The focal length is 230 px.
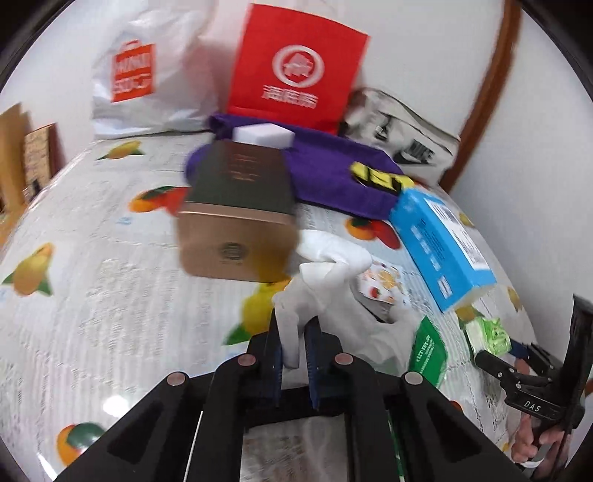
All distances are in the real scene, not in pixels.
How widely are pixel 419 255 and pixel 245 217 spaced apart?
217mm

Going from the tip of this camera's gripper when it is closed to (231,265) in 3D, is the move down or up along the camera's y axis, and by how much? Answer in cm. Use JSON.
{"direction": "up", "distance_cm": 2.9}

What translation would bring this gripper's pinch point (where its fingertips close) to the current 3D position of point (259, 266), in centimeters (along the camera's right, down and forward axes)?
(-2.4, -2.8, 3.6)

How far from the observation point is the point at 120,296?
0.432ft

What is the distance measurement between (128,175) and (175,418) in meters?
0.292

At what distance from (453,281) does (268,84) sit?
422mm

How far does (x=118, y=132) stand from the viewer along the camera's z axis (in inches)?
10.69

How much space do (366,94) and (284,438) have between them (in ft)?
1.823

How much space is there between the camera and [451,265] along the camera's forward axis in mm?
199

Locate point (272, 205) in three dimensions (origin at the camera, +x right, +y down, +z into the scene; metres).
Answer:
(-0.013, -0.034, 0.145)

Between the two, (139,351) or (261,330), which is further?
(261,330)

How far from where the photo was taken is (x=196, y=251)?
146 millimetres

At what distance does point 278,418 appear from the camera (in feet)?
0.365

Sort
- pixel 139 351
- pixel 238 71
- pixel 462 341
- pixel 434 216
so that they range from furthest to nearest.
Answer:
pixel 238 71
pixel 434 216
pixel 462 341
pixel 139 351

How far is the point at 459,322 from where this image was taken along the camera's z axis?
21.0cm

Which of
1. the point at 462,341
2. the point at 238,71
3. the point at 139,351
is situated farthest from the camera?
the point at 238,71

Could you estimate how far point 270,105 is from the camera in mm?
358

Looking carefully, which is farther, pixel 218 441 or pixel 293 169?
pixel 293 169

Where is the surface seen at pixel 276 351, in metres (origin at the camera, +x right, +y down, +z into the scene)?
(-0.006, 0.036, 0.082)

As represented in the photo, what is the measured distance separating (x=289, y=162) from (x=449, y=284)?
27.1 centimetres

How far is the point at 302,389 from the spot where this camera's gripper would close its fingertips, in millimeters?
48

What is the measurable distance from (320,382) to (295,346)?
3.2cm

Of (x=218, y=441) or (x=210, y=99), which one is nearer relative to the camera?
(x=218, y=441)

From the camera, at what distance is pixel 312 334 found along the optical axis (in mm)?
95

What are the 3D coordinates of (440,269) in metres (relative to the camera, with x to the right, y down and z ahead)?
(0.164, 0.013, 0.215)

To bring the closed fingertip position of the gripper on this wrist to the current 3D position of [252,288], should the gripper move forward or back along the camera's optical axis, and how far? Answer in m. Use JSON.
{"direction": "forward", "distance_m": 0.043}

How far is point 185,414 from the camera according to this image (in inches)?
2.09
